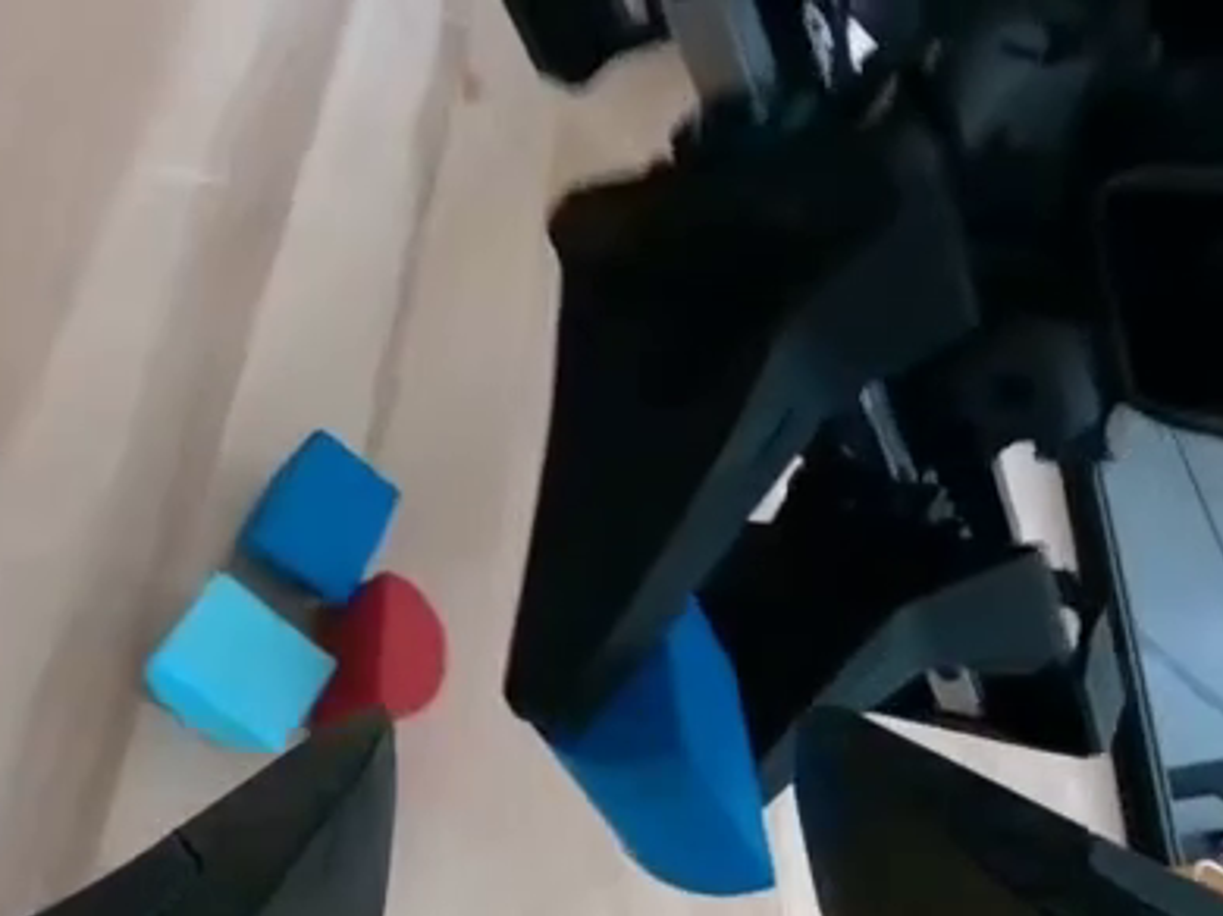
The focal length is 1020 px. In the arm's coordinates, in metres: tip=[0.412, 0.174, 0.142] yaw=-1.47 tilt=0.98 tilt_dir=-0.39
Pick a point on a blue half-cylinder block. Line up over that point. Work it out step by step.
Blue half-cylinder block: pixel (656, 757)
Spot straight below the gripper: (135, 907)
Error right in the image ≈ 0.016 m
Error up in the image ≈ 0.002 m
Image right, in the arm's axes = (cos(yaw), sin(yaw)) = (cos(-1.47), sin(-1.47)) = (0.101, -0.995)
Image up, in the arm's axes = (-sin(yaw), cos(yaw)) = (0.995, 0.101)
Move = error right * image right + error up * image up = 0.016 * (0.101, -0.995) + 0.002 * (0.995, 0.101) = (0.004, -0.016) m
New position = tip + move = (0.412, 0.174) + (0.004, -0.016) = (0.416, 0.158) m
Length of the move = sqrt(0.004^2 + (-0.016)^2) = 0.016 m
Lined up already (within 0.02 m)? 0.016 < 0.02, so yes
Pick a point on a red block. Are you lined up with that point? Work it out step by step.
Red block: pixel (384, 632)
Spot straight below the gripper: (135, 907)
Error right in the image ≈ 0.043 m
Error up in the image ≈ 0.067 m
Image right, in the arm's axes = (cos(yaw), sin(yaw)) = (cos(-1.47), sin(-1.47)) = (0.101, -0.995)
Image up, in the arm's axes = (-sin(yaw), cos(yaw)) = (0.995, 0.101)
Move = error right * image right + error up * image up = 0.043 * (0.101, -0.995) + 0.067 * (0.995, 0.101) = (0.071, -0.036) m
New position = tip + move = (0.412, 0.174) + (0.071, -0.036) = (0.483, 0.138) m
Length of the move = sqrt(0.071^2 + (-0.036)^2) = 0.080 m
Lined up (within 0.02 m)? 0.080 >= 0.02, so no
